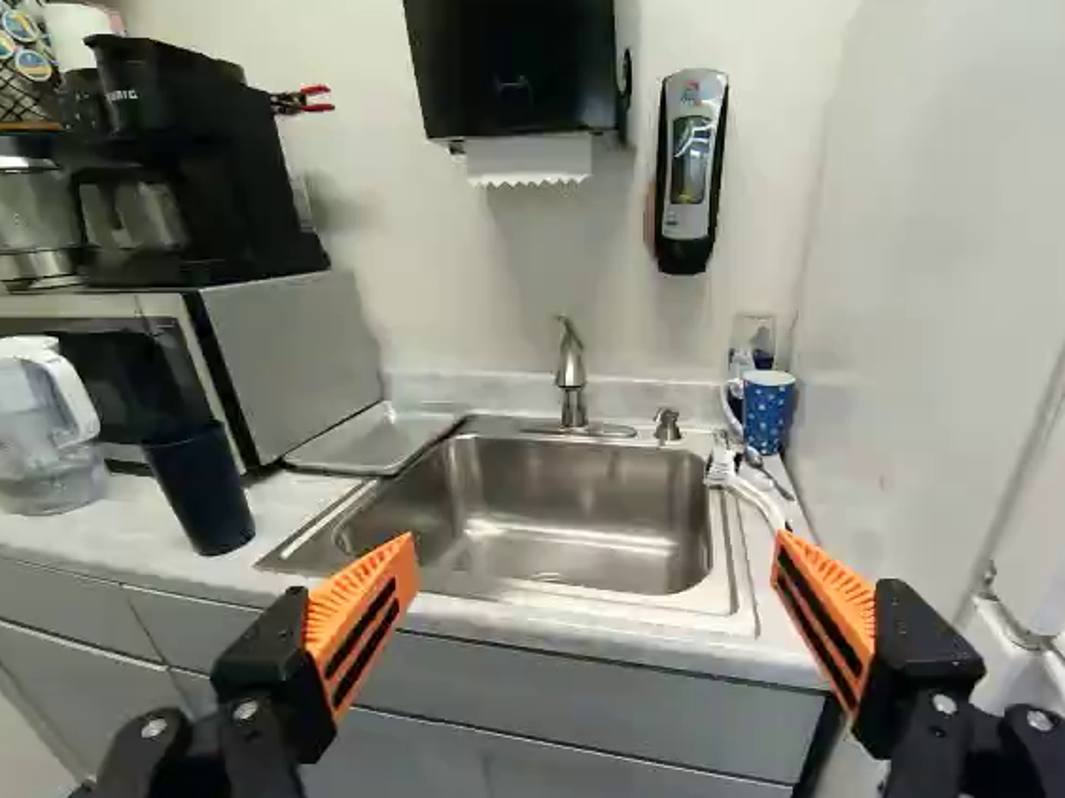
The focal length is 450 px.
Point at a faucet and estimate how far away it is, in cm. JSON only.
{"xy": [570, 365], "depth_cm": 91.0}
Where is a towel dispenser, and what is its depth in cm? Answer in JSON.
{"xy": [511, 46], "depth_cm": 59.8}
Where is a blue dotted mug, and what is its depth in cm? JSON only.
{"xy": [768, 386], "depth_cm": 76.4}
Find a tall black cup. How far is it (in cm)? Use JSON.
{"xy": [197, 475], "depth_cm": 55.5}
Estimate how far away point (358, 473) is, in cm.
79.9
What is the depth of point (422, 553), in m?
0.867
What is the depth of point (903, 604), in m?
0.128
